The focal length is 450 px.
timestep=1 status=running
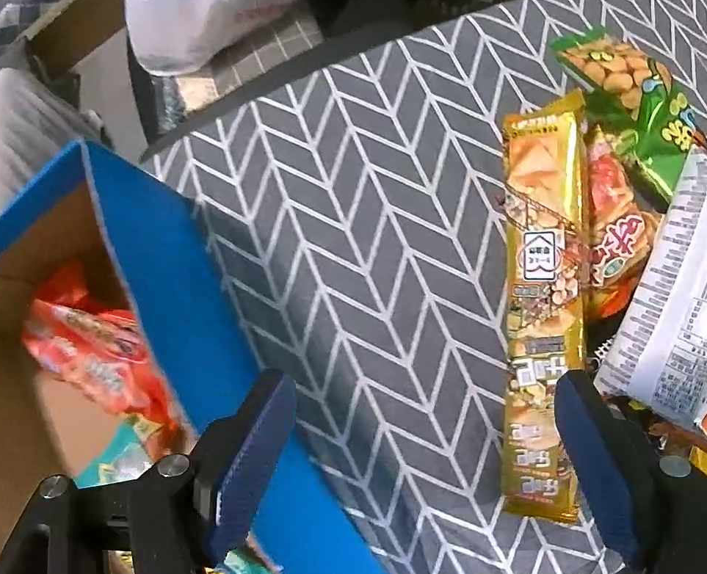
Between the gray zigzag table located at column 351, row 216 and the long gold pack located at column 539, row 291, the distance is 0.120 m.
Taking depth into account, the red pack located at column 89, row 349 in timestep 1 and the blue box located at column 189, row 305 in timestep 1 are 0.104 m apart.
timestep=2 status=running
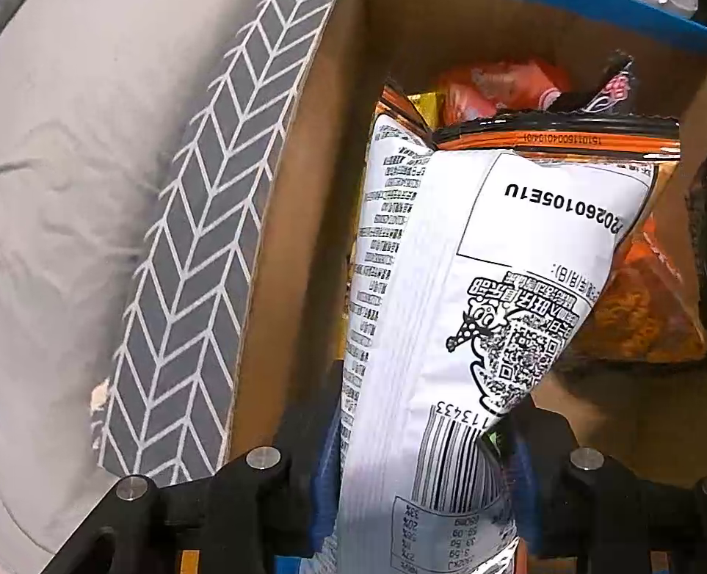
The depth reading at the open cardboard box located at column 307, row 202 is 0.210 m.
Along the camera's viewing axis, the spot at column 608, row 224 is 0.076 m out.
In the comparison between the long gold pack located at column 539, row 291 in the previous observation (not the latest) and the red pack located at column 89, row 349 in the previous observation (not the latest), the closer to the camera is the long gold pack.
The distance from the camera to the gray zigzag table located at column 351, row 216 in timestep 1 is 0.266 m.
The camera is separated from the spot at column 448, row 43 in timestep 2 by 0.248 m.
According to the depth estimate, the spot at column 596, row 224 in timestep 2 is 0.075 m from the camera.
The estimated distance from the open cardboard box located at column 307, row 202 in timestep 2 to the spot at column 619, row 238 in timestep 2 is 0.155 m.
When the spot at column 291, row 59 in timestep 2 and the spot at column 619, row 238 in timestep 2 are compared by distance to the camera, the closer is the spot at column 619, row 238 in timestep 2.
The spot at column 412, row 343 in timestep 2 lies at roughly 0.082 m from the camera.
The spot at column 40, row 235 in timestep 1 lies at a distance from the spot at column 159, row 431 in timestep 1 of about 0.136 m.
